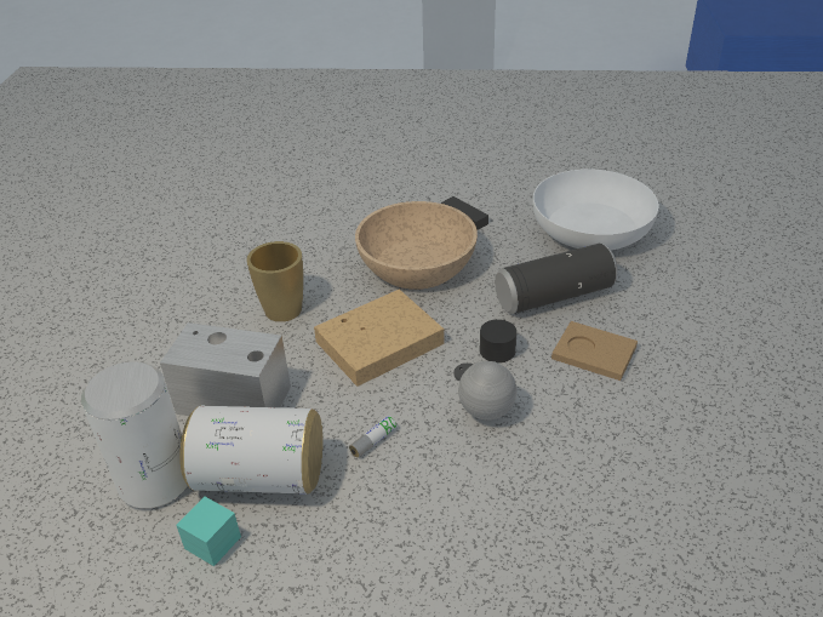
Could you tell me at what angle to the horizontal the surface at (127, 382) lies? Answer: 0 degrees
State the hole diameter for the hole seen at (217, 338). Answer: 1.8 centimetres
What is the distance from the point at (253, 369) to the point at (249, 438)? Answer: 8.6 centimetres
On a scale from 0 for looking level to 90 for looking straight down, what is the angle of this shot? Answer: 39 degrees
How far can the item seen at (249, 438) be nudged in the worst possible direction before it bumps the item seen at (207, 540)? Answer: 1.3 centimetres
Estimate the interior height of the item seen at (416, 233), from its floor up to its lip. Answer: 4.2 centimetres
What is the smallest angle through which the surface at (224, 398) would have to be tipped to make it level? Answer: 90 degrees
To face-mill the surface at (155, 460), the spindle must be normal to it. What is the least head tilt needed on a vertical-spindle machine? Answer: 90 degrees
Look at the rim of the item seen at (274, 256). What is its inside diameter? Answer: 5.2 centimetres
